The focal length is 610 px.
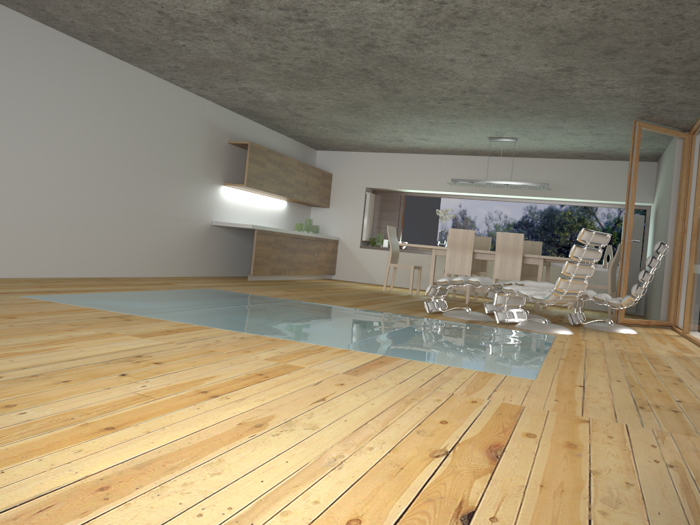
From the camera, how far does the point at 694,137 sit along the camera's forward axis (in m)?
7.48

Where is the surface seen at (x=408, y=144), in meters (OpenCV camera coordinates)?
(0.99, -1.68, 10.21)

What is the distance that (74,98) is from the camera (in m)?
6.24

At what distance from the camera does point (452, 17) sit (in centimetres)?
470

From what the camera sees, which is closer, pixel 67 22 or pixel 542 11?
pixel 542 11

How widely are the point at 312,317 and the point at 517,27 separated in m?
2.82

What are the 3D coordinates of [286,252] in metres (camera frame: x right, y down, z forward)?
(-1.01, 0.13, 9.56)

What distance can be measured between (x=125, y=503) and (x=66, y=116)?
5.77m

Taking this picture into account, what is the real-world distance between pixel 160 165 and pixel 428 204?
541 cm

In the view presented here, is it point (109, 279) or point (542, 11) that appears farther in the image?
point (109, 279)

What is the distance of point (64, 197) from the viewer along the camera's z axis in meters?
6.23

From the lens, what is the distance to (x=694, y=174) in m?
7.50

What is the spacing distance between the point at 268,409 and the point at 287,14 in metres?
3.79

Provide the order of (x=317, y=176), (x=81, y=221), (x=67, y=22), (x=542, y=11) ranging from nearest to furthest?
(x=542, y=11) < (x=67, y=22) < (x=81, y=221) < (x=317, y=176)

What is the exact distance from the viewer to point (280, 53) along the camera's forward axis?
6012 mm

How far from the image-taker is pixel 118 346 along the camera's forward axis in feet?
9.57

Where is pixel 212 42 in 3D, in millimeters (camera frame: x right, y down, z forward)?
(-1330, -1956, 5878)

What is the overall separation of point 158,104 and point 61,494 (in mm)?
6777

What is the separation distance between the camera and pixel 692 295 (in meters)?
6.38

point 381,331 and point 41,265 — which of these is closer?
point 381,331

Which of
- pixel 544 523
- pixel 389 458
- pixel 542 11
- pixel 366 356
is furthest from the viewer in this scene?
pixel 542 11

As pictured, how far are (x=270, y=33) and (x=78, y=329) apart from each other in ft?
10.8

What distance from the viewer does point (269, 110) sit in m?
8.63
